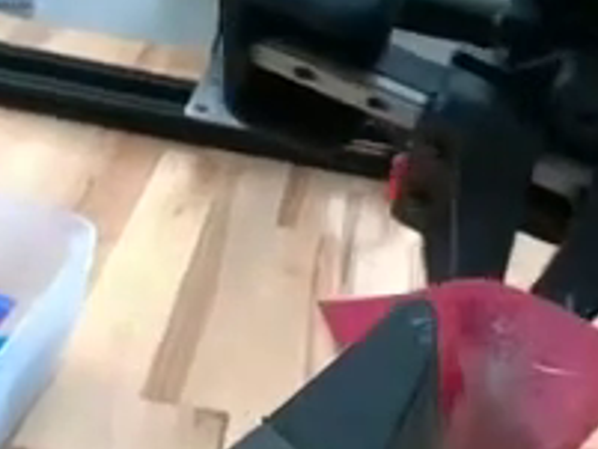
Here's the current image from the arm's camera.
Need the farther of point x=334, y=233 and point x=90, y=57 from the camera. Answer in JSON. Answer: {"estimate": "point x=90, y=57"}
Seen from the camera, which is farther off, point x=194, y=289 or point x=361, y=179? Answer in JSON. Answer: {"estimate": "point x=361, y=179"}
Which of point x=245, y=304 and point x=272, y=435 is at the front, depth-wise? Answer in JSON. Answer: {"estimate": "point x=272, y=435"}
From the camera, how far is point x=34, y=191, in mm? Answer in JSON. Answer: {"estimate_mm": 626}
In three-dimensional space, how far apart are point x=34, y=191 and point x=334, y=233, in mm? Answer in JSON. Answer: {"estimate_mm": 188}
